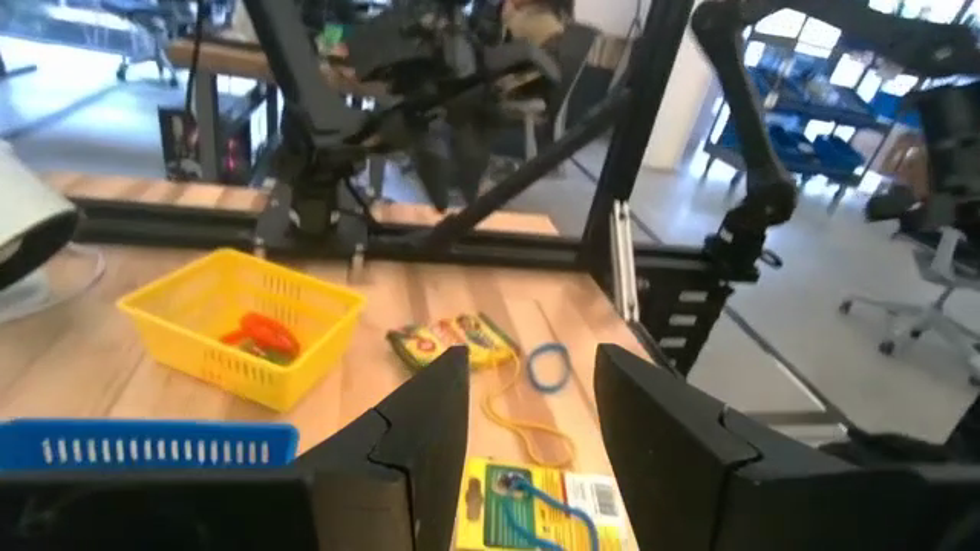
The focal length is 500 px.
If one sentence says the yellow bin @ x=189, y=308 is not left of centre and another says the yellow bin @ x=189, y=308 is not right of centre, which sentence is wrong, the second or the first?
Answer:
the first
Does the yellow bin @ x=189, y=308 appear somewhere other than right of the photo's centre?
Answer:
yes
